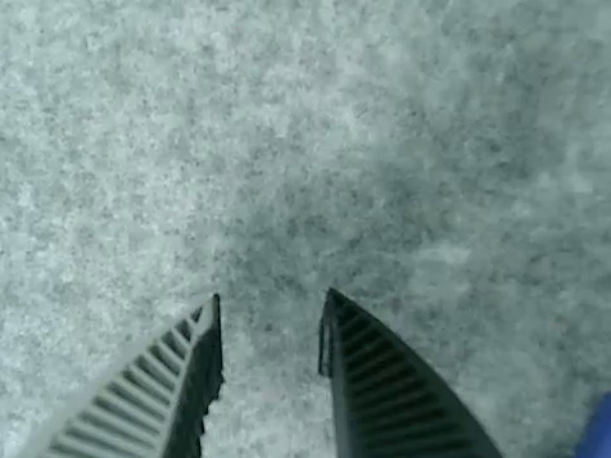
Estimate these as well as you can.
What is the depth value of the spot at x=553, y=340? Measure in mm. Answer: 124
Where along the depth axis is the spot at x=95, y=371, counting from the camera? Measure in mm. Answer: 132
Report the point-to-point distance between the spot at x=172, y=382 and the spot at x=553, y=340. Measure in mm. Answer: 80
distance from camera to the spot at x=258, y=172? Measure in mm. Answer: 124
Can you estimate how far the spot at x=592, y=30 is from the spot at x=334, y=266? Measure in mm. Answer: 68
Tell me if the spot at x=172, y=382 is farther away than the spot at x=334, y=266. True or false? Answer: False.
What is the distance between the spot at x=258, y=172 and the spot at x=380, y=157, measured point to point? Measure in mm. Answer: 26
Camera-to-spot at x=380, y=157 range? Measure in mm. Answer: 122
